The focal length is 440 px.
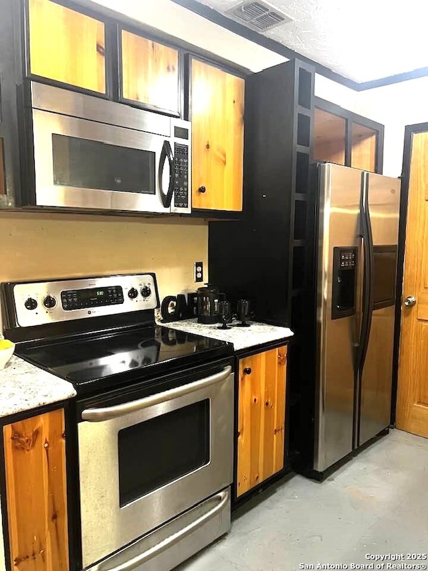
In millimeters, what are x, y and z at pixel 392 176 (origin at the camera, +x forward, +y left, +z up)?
(3129, -1276, 777)

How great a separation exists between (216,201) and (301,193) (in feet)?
1.54

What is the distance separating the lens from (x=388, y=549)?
192 cm

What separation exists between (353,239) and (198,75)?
3.86ft

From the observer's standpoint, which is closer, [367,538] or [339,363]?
[367,538]

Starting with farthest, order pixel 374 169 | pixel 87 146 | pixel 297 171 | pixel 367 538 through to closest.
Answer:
pixel 374 169, pixel 297 171, pixel 367 538, pixel 87 146

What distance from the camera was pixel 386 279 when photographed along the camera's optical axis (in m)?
2.78

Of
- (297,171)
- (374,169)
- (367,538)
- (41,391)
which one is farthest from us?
(374,169)

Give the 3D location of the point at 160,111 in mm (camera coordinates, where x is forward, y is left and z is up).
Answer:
(1921, 233, 761)

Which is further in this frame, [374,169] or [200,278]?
[374,169]

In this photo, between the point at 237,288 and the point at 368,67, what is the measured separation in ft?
6.14

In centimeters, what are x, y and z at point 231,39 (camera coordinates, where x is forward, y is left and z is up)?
(250, -10, 140)

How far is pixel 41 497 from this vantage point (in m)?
1.35

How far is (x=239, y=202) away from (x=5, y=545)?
5.90 feet

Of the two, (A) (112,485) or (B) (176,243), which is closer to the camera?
(A) (112,485)

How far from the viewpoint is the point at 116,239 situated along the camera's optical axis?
2.19m

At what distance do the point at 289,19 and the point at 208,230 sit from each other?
1233 mm

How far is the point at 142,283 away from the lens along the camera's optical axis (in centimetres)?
226

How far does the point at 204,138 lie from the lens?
2.15m

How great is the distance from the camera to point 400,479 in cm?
247

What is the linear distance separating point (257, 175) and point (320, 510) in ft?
5.77

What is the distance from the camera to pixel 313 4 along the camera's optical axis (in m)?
2.22

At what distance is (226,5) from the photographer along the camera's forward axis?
7.52 ft
